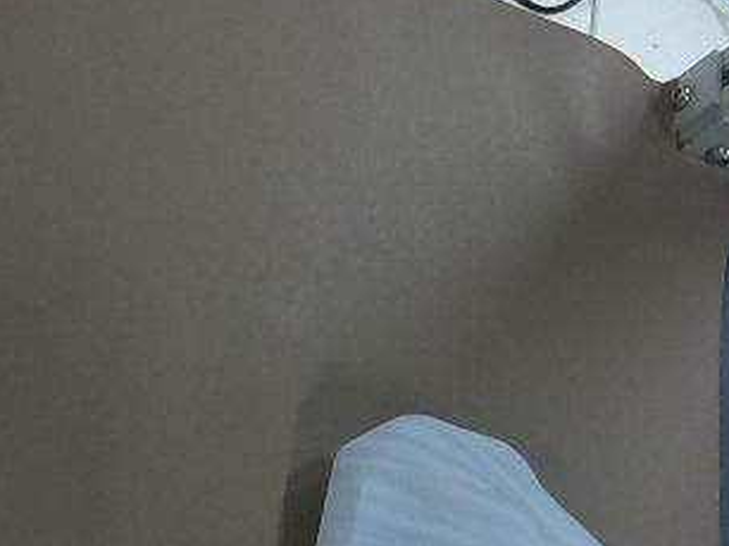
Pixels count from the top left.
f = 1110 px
quick check: point column 72, row 320 or point column 415, row 132 closer to cam?
1. point column 415, row 132 2. point column 72, row 320
2
Find the distance between point column 8, row 456 and the camera.
1. 15 cm 2. 25 cm
2
Which of these is closer to the viewer: point column 25, row 418 or point column 680, row 294?
1. point column 680, row 294 2. point column 25, row 418
2
Which object, point column 5, row 168 or point column 570, row 253, has more distance to the camera?
1. point column 5, row 168 2. point column 570, row 253
2
